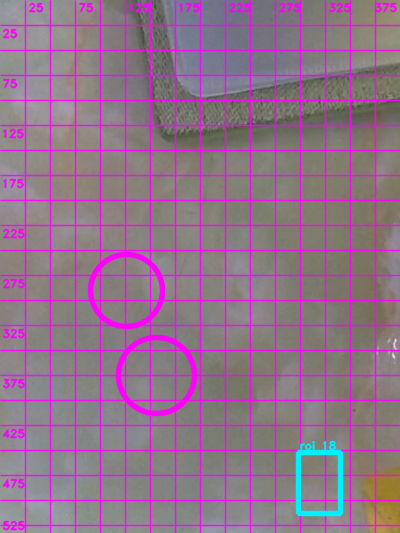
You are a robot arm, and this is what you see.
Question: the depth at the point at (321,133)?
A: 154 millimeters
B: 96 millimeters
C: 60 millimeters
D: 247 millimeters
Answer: B

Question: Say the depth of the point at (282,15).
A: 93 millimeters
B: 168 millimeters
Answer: A

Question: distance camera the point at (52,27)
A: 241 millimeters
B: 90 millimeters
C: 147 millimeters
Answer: B

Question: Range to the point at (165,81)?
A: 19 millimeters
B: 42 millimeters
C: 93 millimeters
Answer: C

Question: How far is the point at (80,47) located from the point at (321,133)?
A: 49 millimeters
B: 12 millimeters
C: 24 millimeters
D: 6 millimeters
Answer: A

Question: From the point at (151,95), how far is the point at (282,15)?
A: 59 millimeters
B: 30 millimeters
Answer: B

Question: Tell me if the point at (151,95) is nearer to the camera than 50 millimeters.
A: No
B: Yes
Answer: A

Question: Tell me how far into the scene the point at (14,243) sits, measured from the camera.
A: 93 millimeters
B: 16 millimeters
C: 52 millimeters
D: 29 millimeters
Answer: A

